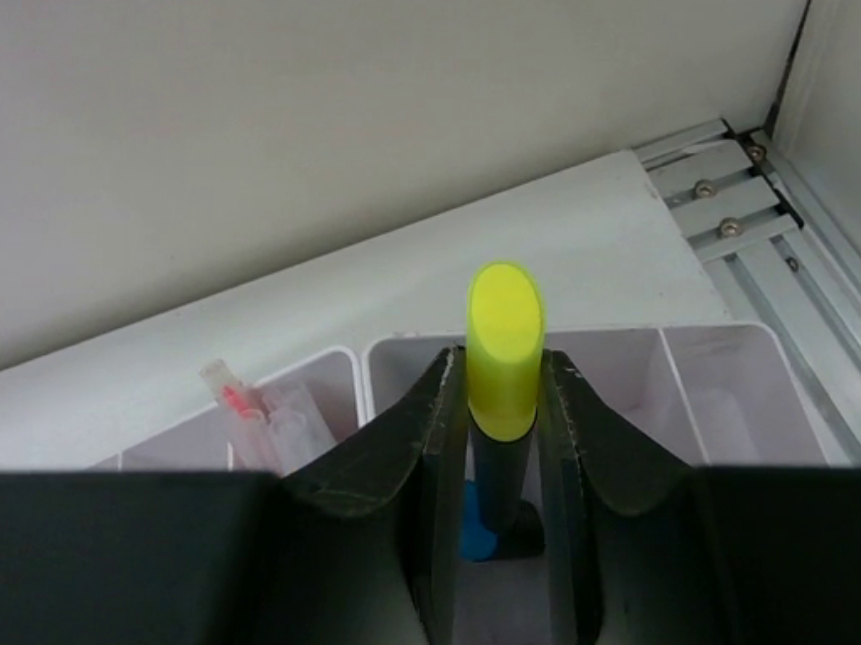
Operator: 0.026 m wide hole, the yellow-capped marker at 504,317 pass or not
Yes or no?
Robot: Yes
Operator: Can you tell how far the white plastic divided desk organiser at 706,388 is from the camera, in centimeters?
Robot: About 30.7 cm
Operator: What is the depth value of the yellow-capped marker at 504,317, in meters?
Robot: About 0.121 m
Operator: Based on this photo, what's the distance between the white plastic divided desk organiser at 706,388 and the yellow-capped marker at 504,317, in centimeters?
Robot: About 21.4 cm
